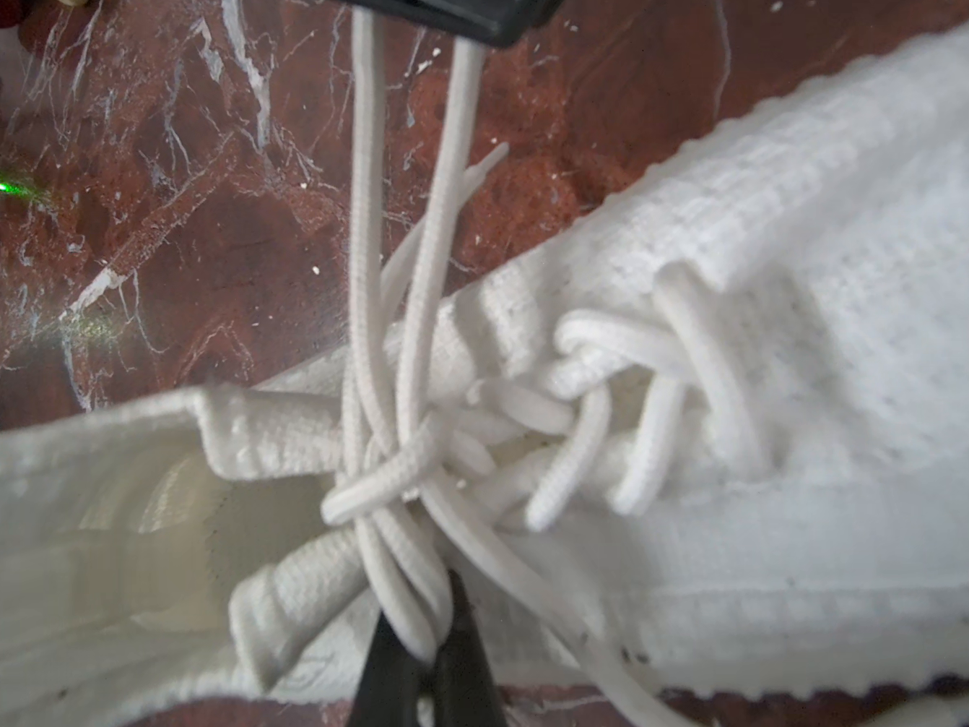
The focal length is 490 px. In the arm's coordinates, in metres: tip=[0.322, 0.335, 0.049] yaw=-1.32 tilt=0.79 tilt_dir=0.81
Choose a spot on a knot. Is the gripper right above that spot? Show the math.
Knot: at (380, 478)
Spot straight below the gripper: (413, 592)
Gap right in the image ≈ 0.011 m (as if seen from straight overhead; perspective puts the point's pixel left of the landing spot)
Gap up in the image ≈ 0.024 m
Image right, in the arm's axes = (cos(yaw), sin(yaw)) = (cos(-1.32), sin(-1.32)) = (0.248, -0.969)
Image up, in the arm's axes = (-sin(yaw), cos(yaw)) = (0.969, 0.248)
Move = gap right * image right + gap up * image up = 0.011 * (0.248, -0.969) + 0.024 * (0.969, 0.248) = (0.026, -0.005) m
Goal = tip + move = (0.322, 0.335) + (0.026, -0.005) = (0.348, 0.330) m
Length of the move = sqrt(0.026^2 + (-0.005)^2) = 0.026 m
Lined up (within 0.02 m)? 0.026 >= 0.02, so no
